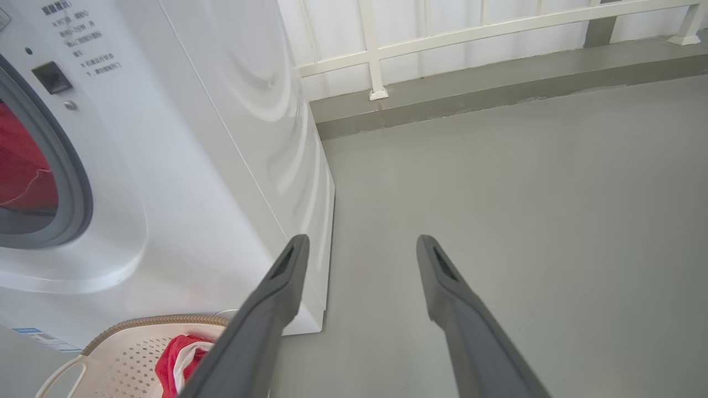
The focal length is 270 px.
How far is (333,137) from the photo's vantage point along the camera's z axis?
3.259ft

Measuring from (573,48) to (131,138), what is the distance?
4.471 feet

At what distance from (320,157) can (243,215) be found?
0.39m

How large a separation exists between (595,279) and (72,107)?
687 millimetres

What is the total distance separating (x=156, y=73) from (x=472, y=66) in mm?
1125

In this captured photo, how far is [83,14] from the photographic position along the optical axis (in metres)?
0.16

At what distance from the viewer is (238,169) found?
275mm

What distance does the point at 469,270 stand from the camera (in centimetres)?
49.4

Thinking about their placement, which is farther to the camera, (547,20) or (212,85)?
(547,20)

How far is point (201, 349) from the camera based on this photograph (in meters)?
0.38

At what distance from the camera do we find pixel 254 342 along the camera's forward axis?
6.1 centimetres

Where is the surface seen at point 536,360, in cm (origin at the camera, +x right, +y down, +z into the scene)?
(25.3, 22.5, 36.4)

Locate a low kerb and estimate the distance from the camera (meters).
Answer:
(498,94), 0.893 meters

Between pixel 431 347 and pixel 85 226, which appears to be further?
pixel 431 347

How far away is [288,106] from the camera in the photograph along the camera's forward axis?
0.46 m

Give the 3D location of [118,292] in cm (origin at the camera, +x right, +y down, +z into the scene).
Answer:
(-32.2, 13.1, 36.6)

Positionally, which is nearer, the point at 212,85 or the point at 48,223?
the point at 212,85

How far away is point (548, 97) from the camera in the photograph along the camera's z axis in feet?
2.84

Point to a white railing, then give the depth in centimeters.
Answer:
[376, 50], 89.8 centimeters
